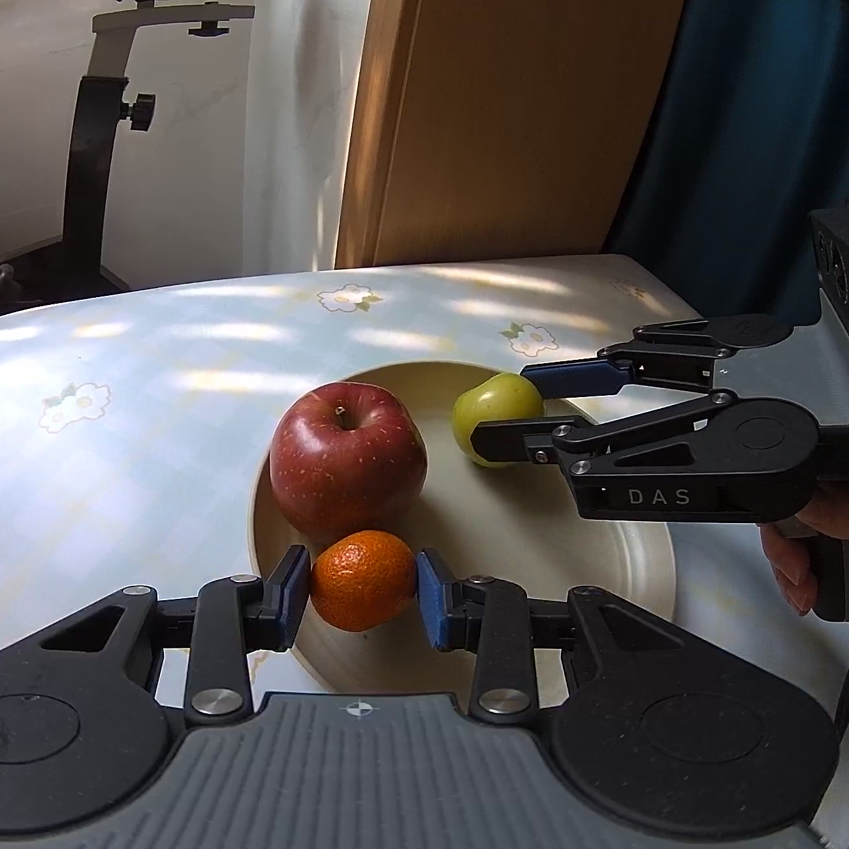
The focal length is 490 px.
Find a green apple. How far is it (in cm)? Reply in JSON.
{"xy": [505, 396], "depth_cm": 21.9}
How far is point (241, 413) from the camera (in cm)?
26.1
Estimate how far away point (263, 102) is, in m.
0.646
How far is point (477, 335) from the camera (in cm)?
34.0
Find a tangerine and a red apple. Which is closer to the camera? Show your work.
Tangerine: at (364, 578), depth ≈ 14.5 cm
Red apple: at (345, 455), depth ≈ 17.2 cm
Compare the depths: 14.5 < 17.2
Closer to the camera: tangerine
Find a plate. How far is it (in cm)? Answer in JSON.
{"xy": [509, 523], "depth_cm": 22.9}
